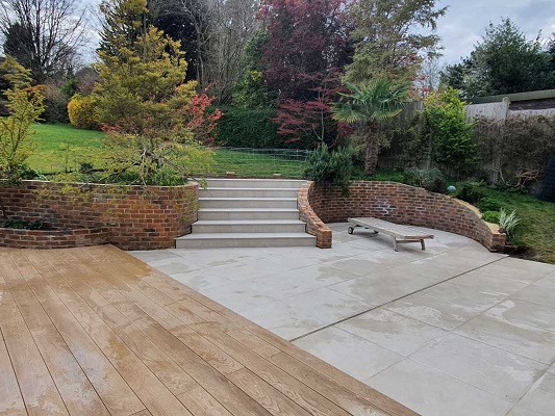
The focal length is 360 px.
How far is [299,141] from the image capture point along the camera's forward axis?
1122 centimetres

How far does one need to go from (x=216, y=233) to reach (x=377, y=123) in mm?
4981

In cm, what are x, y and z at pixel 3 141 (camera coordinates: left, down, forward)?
(387, -94, 495)

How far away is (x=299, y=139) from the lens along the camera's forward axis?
11.1 m

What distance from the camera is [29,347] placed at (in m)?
2.36

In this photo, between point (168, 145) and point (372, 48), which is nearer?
point (168, 145)

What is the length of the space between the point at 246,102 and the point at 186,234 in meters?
9.51

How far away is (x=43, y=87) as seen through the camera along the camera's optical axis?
17.4 feet

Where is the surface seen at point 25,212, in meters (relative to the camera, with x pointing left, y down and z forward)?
(3.66, 0.07, 5.09)

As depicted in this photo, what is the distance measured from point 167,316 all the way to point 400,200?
20.6 feet

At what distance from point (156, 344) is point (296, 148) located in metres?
9.43

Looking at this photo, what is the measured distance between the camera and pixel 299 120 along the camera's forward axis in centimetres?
1058

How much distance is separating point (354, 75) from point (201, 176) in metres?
5.18

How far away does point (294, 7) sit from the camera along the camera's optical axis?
36.3ft

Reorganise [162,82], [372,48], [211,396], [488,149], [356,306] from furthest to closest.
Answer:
[372,48]
[488,149]
[162,82]
[356,306]
[211,396]

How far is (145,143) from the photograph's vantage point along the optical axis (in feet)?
18.8

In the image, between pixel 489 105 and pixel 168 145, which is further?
pixel 489 105

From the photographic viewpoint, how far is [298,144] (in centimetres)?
1129

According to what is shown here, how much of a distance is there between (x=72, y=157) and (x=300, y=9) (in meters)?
8.46

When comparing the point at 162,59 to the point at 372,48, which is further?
the point at 372,48

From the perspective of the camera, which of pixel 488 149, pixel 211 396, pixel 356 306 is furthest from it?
pixel 488 149

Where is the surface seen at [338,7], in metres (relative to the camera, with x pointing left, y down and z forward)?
(-1.86, -6.11, 10.96)

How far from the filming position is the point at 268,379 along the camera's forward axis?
220 cm
